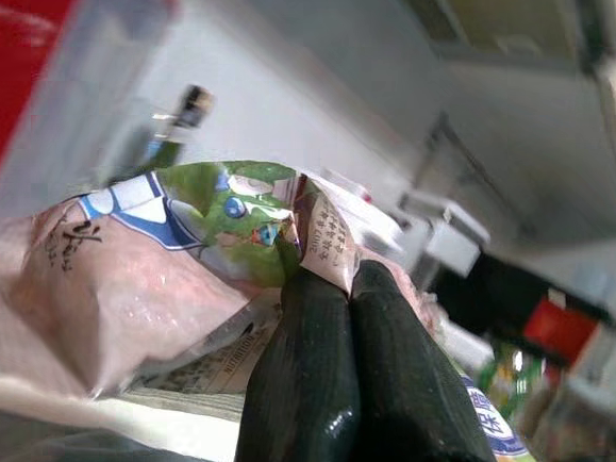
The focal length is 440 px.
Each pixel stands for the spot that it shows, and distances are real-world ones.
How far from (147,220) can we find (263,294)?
30 millimetres

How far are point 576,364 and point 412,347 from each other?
930 mm

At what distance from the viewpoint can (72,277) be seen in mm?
80

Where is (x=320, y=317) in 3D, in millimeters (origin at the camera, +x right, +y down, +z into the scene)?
(2, 13, 67)

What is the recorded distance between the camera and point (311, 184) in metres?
0.102

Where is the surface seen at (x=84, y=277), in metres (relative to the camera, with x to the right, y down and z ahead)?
(-0.042, 0.009, 0.080)

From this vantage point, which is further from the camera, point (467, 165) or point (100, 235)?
point (467, 165)

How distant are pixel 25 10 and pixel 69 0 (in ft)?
0.081

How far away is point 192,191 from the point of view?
9.8 cm

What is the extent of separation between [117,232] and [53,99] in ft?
0.755

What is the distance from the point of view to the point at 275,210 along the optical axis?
9.7cm

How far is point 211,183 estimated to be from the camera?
3.88 inches

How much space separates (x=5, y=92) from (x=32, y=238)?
0.215 metres

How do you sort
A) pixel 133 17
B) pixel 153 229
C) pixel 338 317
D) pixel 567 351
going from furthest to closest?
pixel 567 351 > pixel 133 17 > pixel 153 229 > pixel 338 317

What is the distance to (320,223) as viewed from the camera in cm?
9.2

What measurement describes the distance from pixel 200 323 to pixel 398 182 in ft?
2.779

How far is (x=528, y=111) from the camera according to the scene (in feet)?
2.889

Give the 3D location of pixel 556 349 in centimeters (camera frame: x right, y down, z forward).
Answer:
(48.4, 23.1, 83.8)

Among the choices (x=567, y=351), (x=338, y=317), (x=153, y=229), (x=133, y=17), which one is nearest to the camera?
(x=338, y=317)

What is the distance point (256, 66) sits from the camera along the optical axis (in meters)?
0.602

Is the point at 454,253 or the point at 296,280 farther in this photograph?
the point at 454,253

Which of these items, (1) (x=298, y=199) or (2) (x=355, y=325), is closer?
(2) (x=355, y=325)

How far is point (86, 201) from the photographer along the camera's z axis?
0.304 feet
